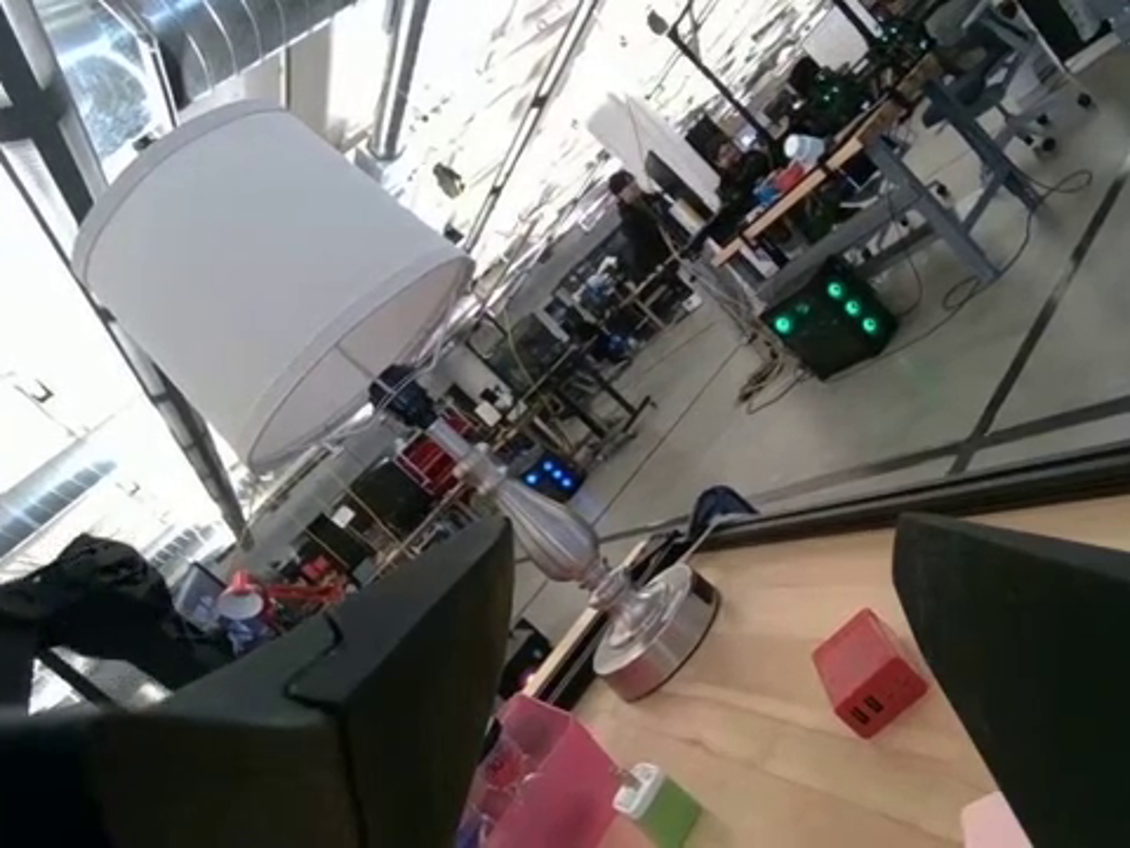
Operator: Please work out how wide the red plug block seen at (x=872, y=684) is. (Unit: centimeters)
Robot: Something like 4.5 cm.
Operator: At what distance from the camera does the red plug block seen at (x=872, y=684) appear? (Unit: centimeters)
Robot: The camera is 39.3 cm from the red plug block seen at (x=872, y=684).
